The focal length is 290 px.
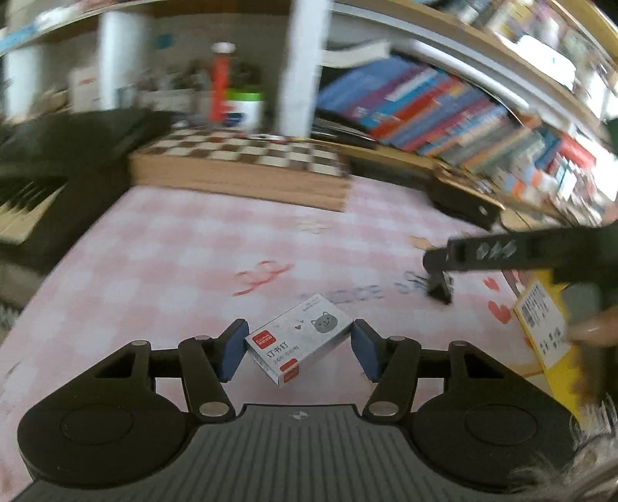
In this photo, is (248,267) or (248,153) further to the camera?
(248,153)

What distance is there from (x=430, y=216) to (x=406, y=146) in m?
0.196

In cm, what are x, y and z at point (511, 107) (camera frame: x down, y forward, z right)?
(-32.8, 43.7, 46.4)

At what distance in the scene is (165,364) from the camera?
0.087 m

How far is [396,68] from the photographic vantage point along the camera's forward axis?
42.8 centimetres

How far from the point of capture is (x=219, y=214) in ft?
1.026

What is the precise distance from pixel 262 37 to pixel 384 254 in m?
0.591

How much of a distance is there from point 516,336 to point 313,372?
0.220m

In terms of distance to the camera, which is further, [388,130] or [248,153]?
[388,130]

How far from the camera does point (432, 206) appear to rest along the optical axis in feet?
1.423

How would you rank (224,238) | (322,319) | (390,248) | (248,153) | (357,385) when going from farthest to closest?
(248,153) → (390,248) → (224,238) → (357,385) → (322,319)

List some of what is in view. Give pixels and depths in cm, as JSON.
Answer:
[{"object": "staple box", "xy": [299, 343], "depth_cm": 13.6}, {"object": "pink checked desk", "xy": [154, 251], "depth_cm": 24.8}]

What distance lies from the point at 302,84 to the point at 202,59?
35.8 cm

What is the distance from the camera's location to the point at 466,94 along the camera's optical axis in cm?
43.8

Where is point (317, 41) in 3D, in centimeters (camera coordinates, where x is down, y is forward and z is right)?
(-32.0, 34.0, 2.9)

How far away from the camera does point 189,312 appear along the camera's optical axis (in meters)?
0.203

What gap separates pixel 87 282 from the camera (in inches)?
7.95

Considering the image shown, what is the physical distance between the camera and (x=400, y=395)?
65mm
